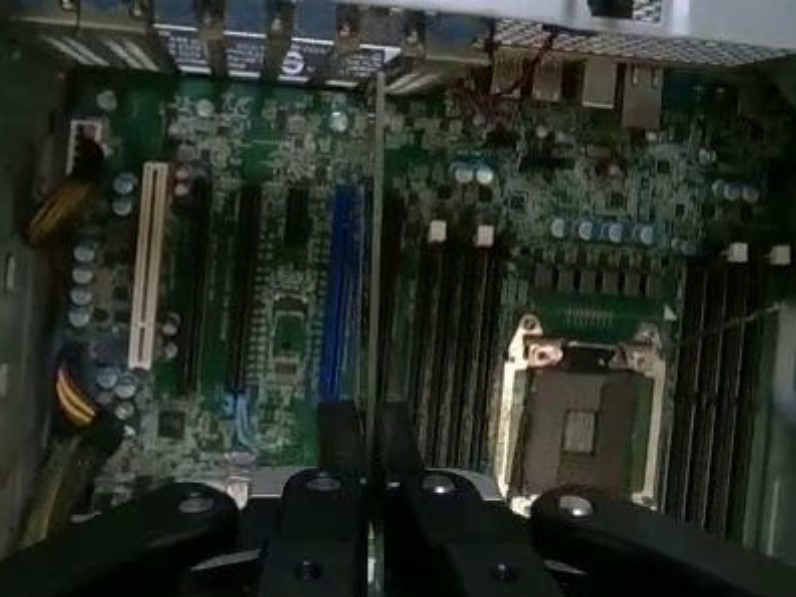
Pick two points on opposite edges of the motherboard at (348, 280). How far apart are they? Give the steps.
Real size ~ 27.4 cm
Endpoints: (69, 281), (684, 279)
Apparent size = sqrt((684 - 69)**2 + (281 - 279)**2) = 615 px
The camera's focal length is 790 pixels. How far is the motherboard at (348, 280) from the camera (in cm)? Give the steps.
Distance from the camera = focal length * real size / apparent size = 790 * 27.4 / 615 = 35.2 cm
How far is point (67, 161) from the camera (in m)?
0.318
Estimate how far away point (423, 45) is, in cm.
24.0
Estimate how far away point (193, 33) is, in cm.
23.8
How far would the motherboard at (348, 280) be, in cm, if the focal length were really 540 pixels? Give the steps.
Distance from the camera = focal length * real size / apparent size = 540 * 27.4 / 615 = 24.1 cm
